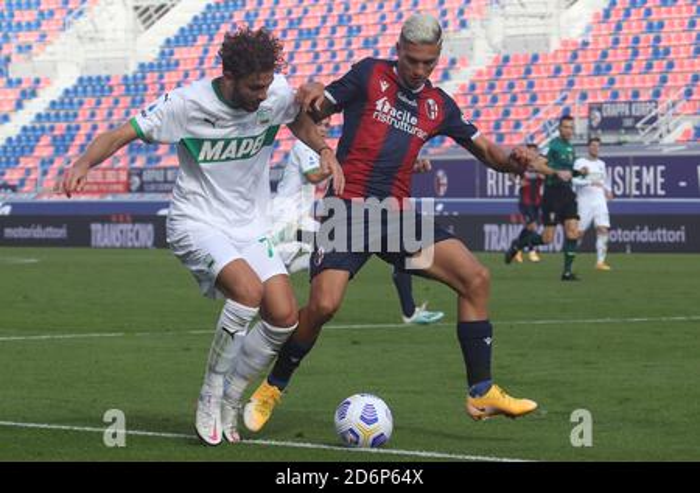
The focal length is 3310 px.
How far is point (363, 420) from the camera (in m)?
17.062
